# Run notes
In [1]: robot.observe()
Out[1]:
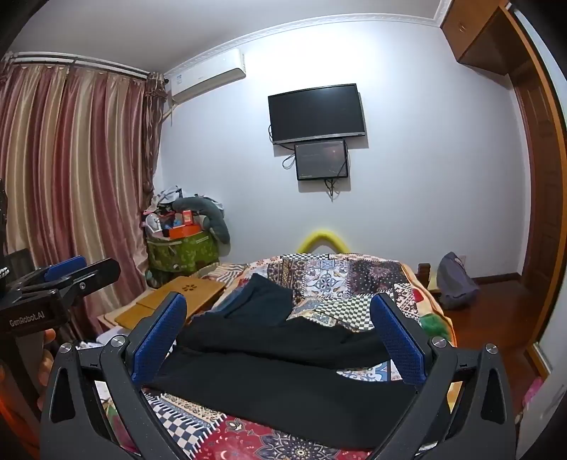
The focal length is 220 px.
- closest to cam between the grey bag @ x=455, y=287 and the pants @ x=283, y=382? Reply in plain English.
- In the depth comparison of the grey bag @ x=455, y=287 and the pants @ x=283, y=382, the closer one is the pants.
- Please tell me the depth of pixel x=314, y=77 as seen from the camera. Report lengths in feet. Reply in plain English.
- The estimated depth of pixel x=314, y=77 from the camera is 4.8 feet.
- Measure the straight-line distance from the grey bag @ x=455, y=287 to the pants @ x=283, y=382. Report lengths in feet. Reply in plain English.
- The estimated distance from the pants @ x=283, y=382 to the grey bag @ x=455, y=287 is 5.1 feet.
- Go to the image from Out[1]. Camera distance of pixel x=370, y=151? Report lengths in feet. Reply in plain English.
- Pixel x=370, y=151 sits 4.9 feet from the camera.
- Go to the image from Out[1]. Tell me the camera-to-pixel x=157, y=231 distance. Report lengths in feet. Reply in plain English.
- Pixel x=157, y=231 sits 5.9 feet from the camera.
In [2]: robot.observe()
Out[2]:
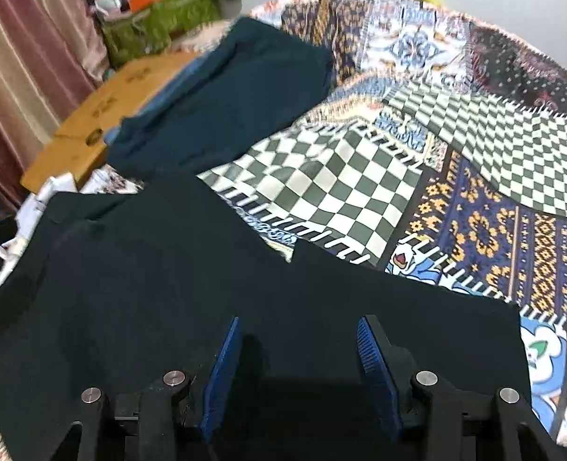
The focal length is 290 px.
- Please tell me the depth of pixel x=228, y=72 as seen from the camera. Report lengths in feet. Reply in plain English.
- The distance from the camera to pixel x=228, y=72 is 1.3 feet.
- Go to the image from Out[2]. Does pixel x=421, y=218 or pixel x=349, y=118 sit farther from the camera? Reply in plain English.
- Ranking pixel x=421, y=218 and pixel x=349, y=118 by depth, the farther comes out as pixel x=349, y=118.
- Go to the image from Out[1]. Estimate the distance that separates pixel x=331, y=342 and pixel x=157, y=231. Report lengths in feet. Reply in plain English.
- The distance separating pixel x=331, y=342 and pixel x=157, y=231 is roughly 6.0 feet.
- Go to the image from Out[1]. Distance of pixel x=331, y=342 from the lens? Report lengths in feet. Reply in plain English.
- Pixel x=331, y=342 lies at roughly 1.6 feet from the camera.
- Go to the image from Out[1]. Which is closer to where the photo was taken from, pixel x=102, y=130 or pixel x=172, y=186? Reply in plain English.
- When pixel x=102, y=130 and pixel x=172, y=186 are compared by distance to the camera, the closer is pixel x=102, y=130.
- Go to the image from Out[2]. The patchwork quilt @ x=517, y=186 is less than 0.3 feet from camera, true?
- no
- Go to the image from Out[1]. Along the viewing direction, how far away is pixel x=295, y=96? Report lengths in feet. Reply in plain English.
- The distance between the lens and pixel x=295, y=96 is 4.9 feet.
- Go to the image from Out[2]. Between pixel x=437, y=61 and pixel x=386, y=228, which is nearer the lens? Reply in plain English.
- In the comparison between pixel x=386, y=228 and pixel x=437, y=61, the closer to the camera is pixel x=386, y=228.
